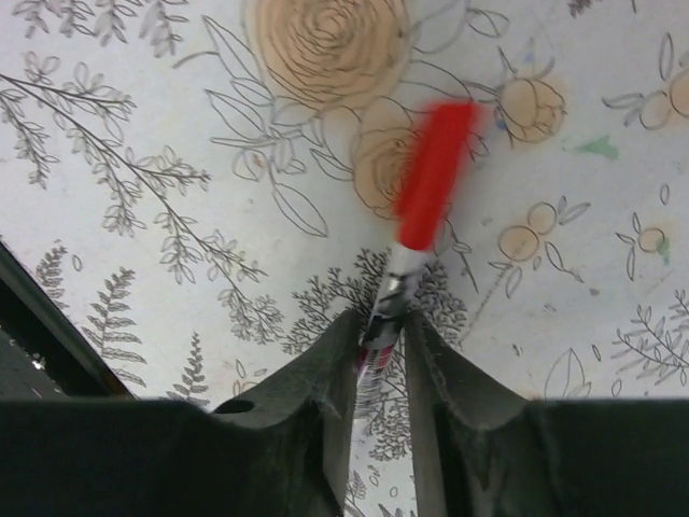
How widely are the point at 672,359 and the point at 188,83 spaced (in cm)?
17.7

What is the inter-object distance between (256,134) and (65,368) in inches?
4.13

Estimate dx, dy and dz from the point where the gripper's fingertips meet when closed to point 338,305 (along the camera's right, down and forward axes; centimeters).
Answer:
(-1.3, -0.5, 0.0)

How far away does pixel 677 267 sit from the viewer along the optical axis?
5.49 inches

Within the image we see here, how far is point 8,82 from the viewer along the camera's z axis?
12.7 cm

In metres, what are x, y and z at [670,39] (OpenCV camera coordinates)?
(0.085, -0.057, 0.114)

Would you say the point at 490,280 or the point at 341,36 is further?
the point at 490,280

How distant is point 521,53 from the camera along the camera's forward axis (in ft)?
0.386

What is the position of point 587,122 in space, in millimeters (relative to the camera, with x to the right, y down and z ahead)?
(67, -38, 124)

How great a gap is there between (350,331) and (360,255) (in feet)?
0.088

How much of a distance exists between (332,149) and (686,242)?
0.371ft

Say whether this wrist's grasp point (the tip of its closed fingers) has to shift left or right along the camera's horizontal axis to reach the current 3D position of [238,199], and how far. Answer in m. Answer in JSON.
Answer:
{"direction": "left", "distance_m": 0.042}

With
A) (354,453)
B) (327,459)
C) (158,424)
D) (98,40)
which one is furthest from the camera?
(354,453)

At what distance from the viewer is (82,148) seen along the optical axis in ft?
0.436

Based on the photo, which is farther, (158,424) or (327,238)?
(327,238)

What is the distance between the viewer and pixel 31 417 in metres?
0.035

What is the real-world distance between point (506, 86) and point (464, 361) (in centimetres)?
7.4

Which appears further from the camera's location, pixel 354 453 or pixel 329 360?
pixel 354 453

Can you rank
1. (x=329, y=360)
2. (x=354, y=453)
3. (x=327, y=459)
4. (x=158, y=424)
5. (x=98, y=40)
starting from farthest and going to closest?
1. (x=354, y=453)
2. (x=98, y=40)
3. (x=329, y=360)
4. (x=327, y=459)
5. (x=158, y=424)

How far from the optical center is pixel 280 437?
4.4cm

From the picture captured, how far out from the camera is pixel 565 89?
4.75 inches

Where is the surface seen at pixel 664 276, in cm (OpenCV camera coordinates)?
(10.3, 0.6, 14.1)

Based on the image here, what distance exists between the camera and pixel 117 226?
142 mm

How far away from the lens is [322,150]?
130mm

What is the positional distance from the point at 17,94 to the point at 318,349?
103 mm

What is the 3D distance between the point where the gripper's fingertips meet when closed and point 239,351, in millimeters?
48

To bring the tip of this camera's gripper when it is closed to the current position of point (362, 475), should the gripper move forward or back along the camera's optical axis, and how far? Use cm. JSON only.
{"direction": "forward", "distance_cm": 3.0}
